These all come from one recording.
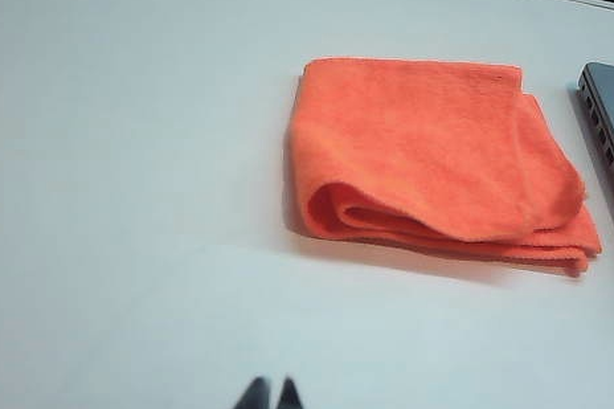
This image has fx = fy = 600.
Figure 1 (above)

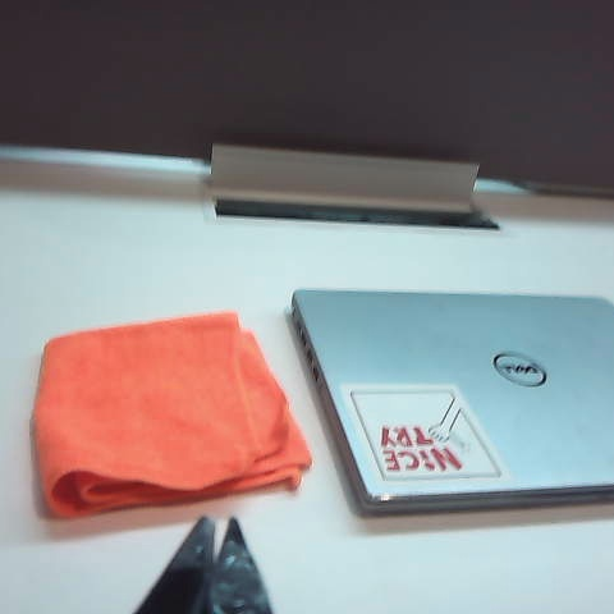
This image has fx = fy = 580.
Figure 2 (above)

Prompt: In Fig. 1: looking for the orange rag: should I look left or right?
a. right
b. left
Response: a

